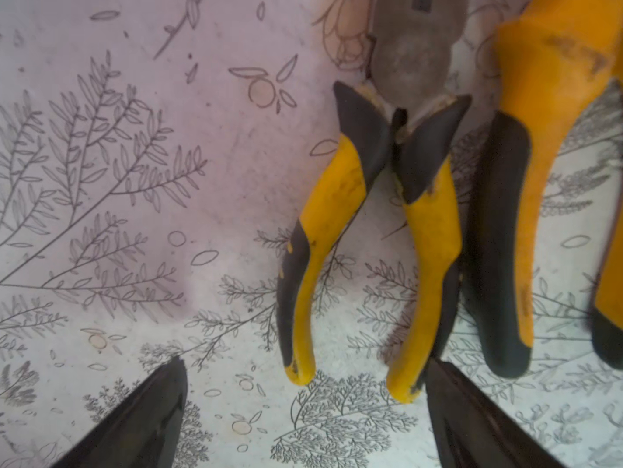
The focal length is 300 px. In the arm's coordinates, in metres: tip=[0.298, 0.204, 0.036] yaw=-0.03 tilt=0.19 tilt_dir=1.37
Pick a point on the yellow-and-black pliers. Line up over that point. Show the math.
Yellow-and-black pliers: pixel (418, 17)
Where the gripper would land: (302, 363)
Gap right in the image ~ 0.025 m
Gap up in the image ~ 0.097 m
Image right, in the arm's axes = (cos(yaw), sin(yaw)) = (cos(-0.03), sin(-0.03)) = (1.000, -0.030)
Image up, in the arm's axes = (-sin(yaw), cos(yaw)) = (0.030, 1.000)
Move = gap right * image right + gap up * image up = 0.025 * (1.000, -0.030) + 0.097 * (0.030, 1.000) = (0.028, 0.096) m
New position = tip + move = (0.298, 0.204) + (0.028, 0.096) = (0.326, 0.300) m
Distance to move = sqrt(0.028**2 + 0.096**2) = 0.100 m
Lined up already (within 0.02 m)? 0.100 >= 0.02, so no
